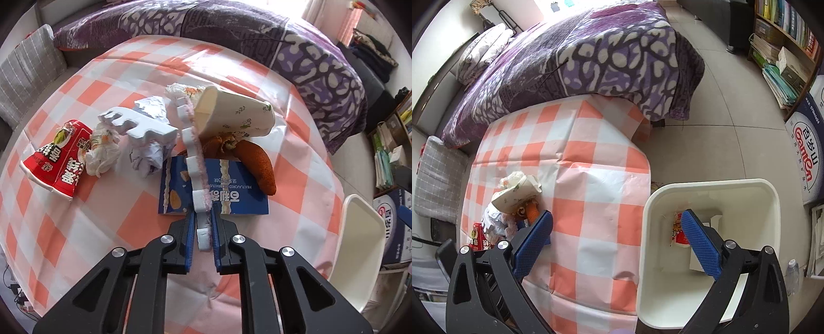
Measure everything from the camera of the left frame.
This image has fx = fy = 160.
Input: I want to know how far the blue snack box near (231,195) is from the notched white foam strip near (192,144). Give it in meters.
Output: approx. 0.059 m
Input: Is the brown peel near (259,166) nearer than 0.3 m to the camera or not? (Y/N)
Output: Y
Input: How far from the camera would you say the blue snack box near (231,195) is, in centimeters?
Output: approx. 14.2 cm
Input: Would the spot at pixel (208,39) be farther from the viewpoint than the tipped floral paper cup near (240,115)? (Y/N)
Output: Y
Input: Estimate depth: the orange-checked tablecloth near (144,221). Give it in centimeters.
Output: approx. 14.4 cm
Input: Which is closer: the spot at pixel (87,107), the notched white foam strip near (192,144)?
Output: the notched white foam strip near (192,144)
